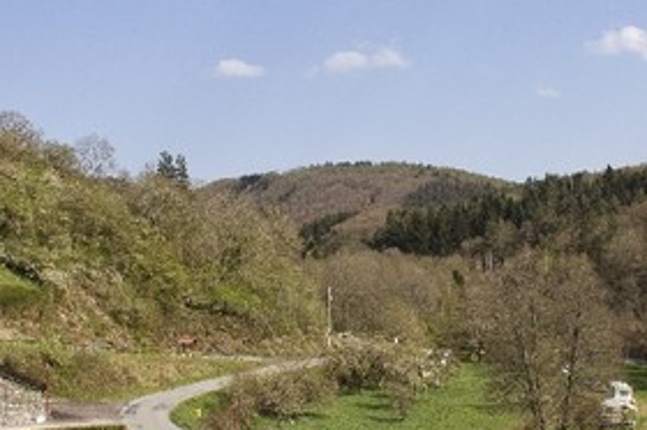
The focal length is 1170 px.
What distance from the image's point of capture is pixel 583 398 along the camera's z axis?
6264cm

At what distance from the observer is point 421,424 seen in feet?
246

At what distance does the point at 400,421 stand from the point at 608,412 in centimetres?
1336

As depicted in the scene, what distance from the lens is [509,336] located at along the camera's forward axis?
61320 millimetres

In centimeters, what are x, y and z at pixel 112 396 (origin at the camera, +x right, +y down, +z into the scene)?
(-1348, 1166, 7756)

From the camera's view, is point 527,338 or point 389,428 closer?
point 527,338

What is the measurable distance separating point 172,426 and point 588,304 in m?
23.9

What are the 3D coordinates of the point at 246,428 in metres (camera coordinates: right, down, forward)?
(-4.50, 12.67, 70.71)

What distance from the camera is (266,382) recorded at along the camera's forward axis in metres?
77.7

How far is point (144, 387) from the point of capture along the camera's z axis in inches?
3178

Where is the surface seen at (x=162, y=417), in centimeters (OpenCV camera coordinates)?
(-918, 1169, 6946)

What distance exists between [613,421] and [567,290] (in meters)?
13.9

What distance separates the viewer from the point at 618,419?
71.8 metres

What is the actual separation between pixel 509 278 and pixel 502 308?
15.2 feet

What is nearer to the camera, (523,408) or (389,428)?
(523,408)

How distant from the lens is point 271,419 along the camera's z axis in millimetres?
75180

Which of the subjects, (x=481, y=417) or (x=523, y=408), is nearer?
(x=523, y=408)

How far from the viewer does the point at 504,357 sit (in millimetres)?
61661

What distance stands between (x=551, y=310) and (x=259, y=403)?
23.4 meters

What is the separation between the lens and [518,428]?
7219cm

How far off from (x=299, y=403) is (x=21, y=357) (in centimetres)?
1776
